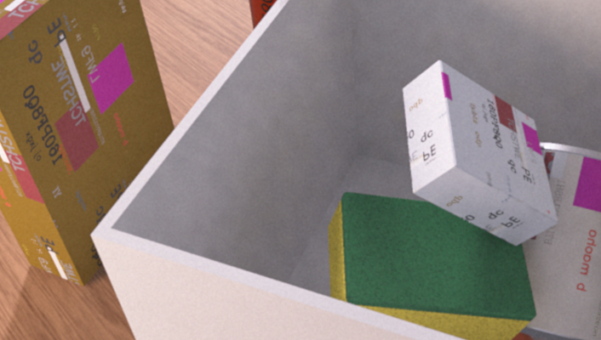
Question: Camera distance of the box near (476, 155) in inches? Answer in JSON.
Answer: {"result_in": 15.3}

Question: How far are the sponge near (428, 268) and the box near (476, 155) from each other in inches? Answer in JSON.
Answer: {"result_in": 2.6}

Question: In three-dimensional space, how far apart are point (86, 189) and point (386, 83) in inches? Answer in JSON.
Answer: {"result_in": 9.6}

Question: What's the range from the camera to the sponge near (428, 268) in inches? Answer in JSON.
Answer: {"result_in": 16.0}

